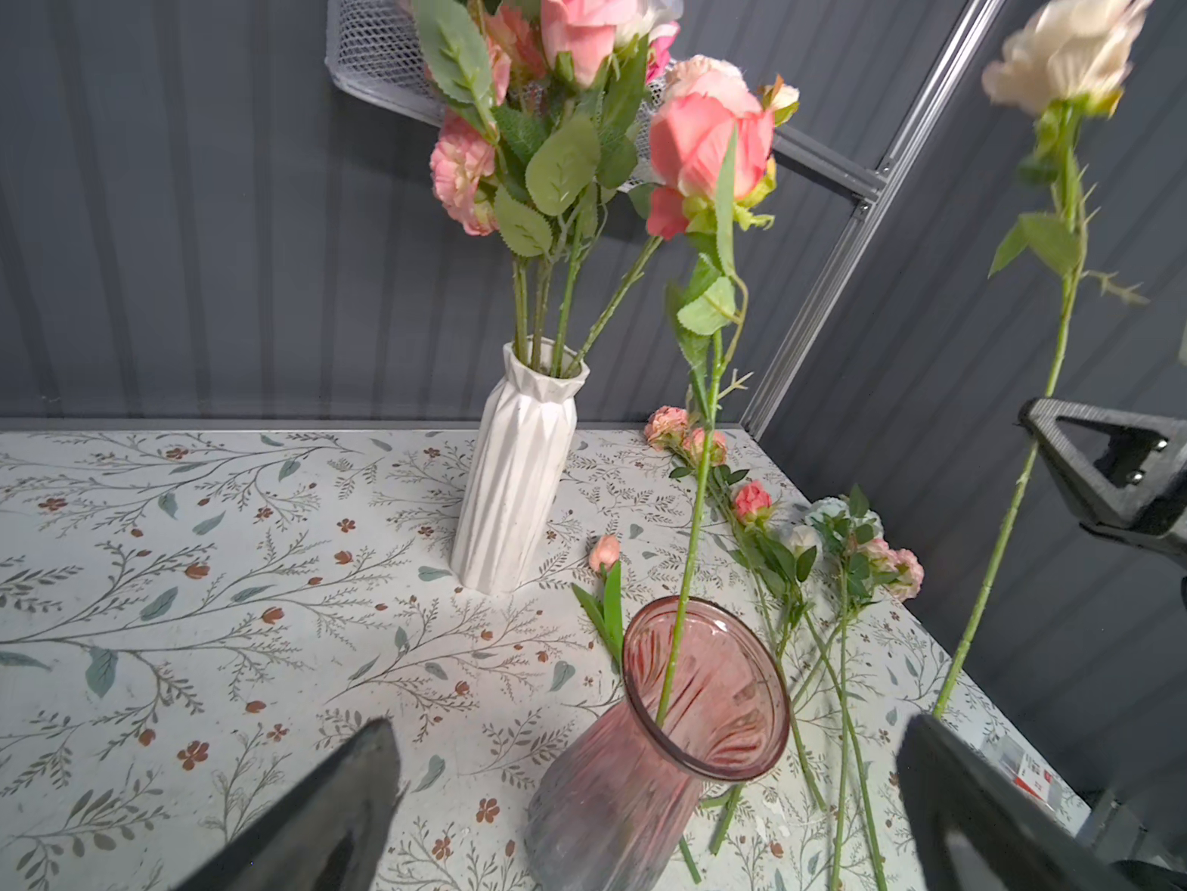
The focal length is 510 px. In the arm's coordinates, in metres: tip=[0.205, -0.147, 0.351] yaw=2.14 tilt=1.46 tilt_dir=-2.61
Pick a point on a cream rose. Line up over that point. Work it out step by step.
Cream rose: pixel (1061, 51)
Spot straight below the gripper: below the image
Offset right in the image ≈ 0.196 m
Offset up in the image ≈ 0.325 m
Image right, in the arm's axes = (cos(yaw), sin(yaw)) = (cos(2.14), sin(2.14)) = (-0.539, 0.842)
Image up, in the arm's axes = (-sin(yaw), cos(yaw)) = (-0.842, -0.539)
Move = offset right × image right + offset up × image up = 0.196 × (-0.539, 0.842) + 0.325 × (-0.842, -0.539) = (-0.379, -0.010) m
Target = tip + move = (0.205, -0.147) + (-0.379, -0.010) = (-0.174, -0.157) m
Length of the move = √((-0.379)² + (-0.010)²) = 0.379 m
Lined up before moving (within 0.02 m)? 0.379 ≥ 0.02, so no
